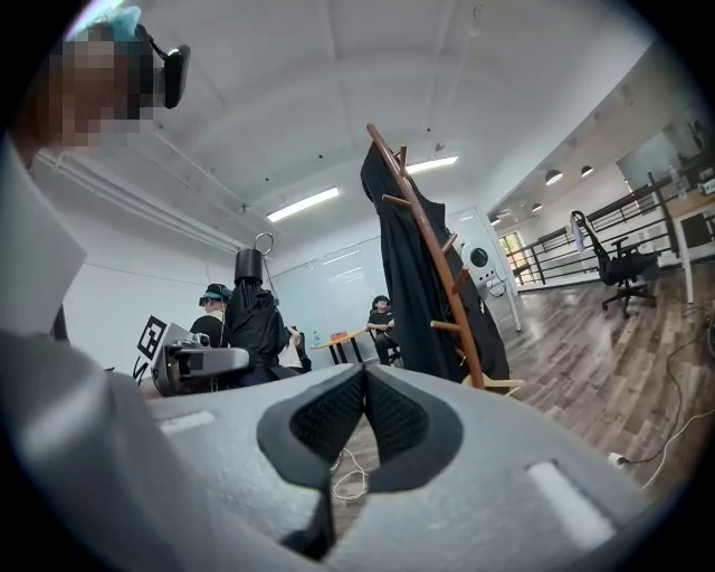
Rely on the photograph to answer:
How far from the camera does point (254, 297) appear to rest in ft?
0.672

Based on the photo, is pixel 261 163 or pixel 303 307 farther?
pixel 303 307

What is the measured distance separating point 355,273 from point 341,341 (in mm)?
1556

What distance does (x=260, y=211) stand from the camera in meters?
3.296

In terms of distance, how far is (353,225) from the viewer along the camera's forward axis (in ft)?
12.198

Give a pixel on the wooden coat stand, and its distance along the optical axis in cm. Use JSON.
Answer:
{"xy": [441, 258], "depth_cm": 44.9}

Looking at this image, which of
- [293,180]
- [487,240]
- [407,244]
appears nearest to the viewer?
[407,244]

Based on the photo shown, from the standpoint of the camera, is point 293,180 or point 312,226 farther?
point 312,226

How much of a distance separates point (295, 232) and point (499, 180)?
4870 millimetres

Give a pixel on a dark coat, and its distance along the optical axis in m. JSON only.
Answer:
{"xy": [407, 269], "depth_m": 0.532}

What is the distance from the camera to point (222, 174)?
2.135 m

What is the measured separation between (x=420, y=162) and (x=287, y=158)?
89.09 inches

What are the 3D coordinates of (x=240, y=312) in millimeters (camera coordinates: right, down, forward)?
(-149, 36, 186)

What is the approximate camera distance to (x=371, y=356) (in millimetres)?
3168

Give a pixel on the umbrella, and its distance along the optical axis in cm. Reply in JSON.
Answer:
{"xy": [255, 318], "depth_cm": 18.9}

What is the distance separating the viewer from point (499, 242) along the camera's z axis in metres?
3.322

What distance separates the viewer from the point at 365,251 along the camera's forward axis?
3.592 metres

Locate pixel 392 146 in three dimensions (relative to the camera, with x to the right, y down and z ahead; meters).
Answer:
(0.659, -2.681, 2.754)

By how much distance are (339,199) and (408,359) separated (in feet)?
12.540

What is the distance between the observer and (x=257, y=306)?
0.654ft
